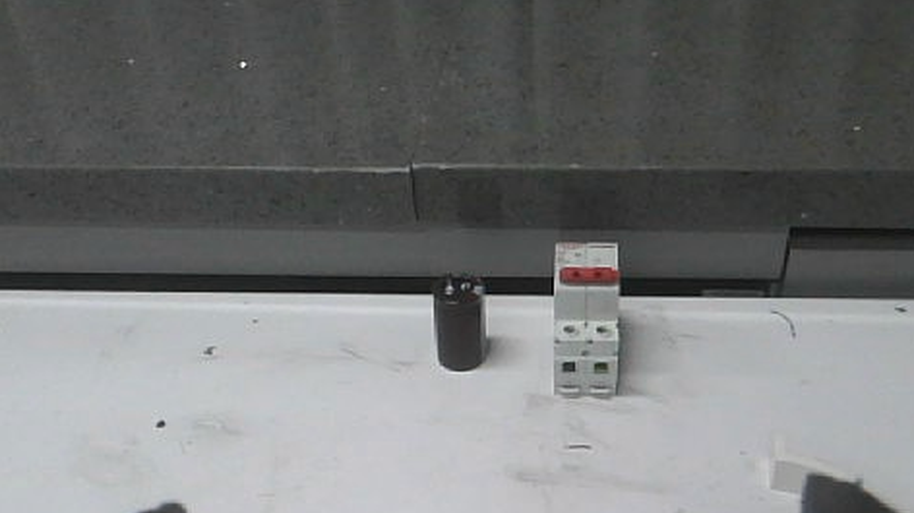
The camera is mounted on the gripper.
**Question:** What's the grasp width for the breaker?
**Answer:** The breaker: about 3.5 centimeters.

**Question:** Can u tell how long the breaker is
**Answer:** It's about 8.6 centimeters long.

